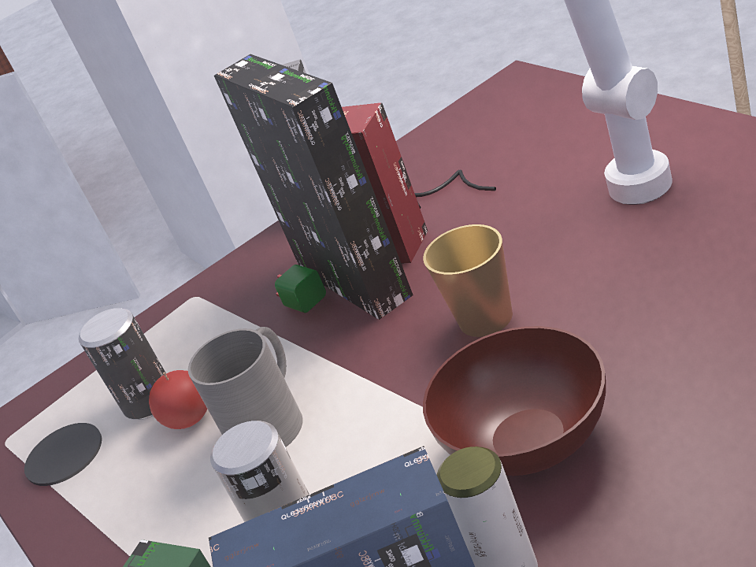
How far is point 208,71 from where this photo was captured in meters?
2.299

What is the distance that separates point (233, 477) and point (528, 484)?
0.270 m

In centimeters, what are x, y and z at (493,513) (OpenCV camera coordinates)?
(9.1, 18.0, 86.2)

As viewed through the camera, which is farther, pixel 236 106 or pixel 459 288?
pixel 236 106

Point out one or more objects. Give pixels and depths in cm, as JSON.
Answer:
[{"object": "mug", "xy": [249, 387], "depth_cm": 110.9}, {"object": "charger", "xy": [300, 288], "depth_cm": 133.2}]

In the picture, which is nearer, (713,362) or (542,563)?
(542,563)

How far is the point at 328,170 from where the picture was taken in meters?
1.180

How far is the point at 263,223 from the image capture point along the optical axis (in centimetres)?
249.8

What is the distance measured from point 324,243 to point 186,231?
1.513 meters

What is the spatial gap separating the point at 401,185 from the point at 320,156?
197mm

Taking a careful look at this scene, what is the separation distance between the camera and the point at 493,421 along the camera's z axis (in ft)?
3.556

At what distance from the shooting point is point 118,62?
236.4 cm

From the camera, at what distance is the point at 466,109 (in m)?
1.640

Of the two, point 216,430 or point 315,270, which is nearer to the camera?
point 216,430

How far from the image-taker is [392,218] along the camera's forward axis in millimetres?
1326

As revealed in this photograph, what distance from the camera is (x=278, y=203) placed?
1345 mm

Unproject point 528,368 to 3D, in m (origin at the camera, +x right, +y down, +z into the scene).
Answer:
(0.151, 0.085, 1.097)

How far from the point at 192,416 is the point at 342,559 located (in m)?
0.513
